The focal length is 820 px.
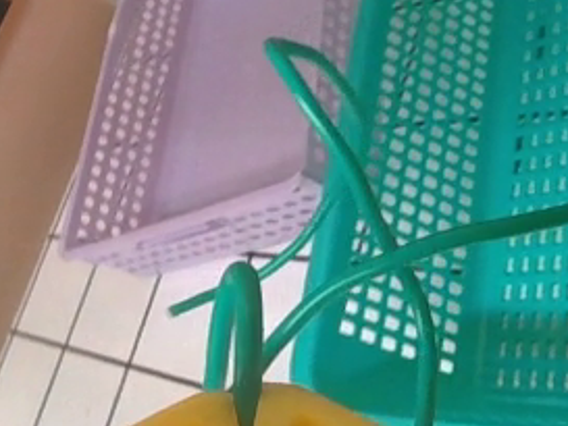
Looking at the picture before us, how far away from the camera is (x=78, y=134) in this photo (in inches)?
35.54

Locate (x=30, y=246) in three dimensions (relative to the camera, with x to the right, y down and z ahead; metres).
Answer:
(-0.264, 0.034, 0.844)

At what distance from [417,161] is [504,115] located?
0.241ft

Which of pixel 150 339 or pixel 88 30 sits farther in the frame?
pixel 88 30

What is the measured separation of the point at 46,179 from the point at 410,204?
547 millimetres

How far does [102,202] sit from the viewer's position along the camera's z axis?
2.204ft

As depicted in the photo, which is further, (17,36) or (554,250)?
(17,36)

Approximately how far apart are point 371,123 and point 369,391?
0.14 meters

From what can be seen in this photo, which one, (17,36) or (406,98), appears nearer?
(406,98)

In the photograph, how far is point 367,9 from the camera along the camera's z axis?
46.4 centimetres

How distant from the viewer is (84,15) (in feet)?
3.08

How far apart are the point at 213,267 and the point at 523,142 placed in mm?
258

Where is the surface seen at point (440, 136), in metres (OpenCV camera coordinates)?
(0.089, -0.045, 0.476)

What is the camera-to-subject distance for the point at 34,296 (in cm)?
79.9

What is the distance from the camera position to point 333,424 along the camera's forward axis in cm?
8.4

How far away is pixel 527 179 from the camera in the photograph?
0.47 meters

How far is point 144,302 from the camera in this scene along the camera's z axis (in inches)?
26.56
